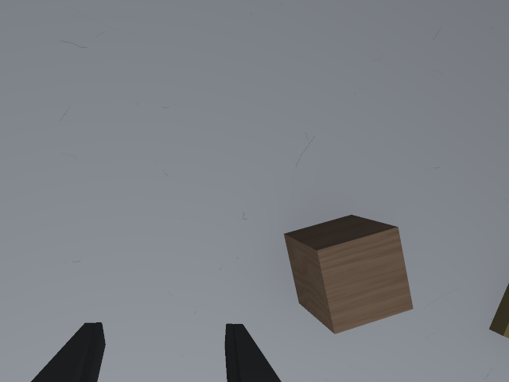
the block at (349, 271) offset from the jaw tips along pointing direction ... 4.4 centimetres
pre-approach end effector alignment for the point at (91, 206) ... Left 4.1 centimetres and up 0.2 centimetres
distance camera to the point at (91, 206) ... 20.3 centimetres
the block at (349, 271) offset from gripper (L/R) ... Right 7.9 centimetres
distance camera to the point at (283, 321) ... 22.4 centimetres
